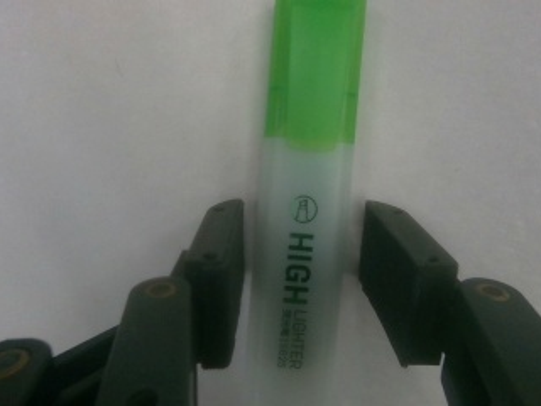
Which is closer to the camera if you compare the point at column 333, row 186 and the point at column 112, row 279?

point at column 333, row 186

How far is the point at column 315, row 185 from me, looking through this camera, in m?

0.086

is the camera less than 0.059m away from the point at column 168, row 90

No

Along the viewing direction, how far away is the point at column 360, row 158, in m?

0.108

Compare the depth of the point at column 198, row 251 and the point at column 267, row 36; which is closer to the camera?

point at column 198, row 251

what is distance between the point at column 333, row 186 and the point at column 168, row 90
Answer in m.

0.056

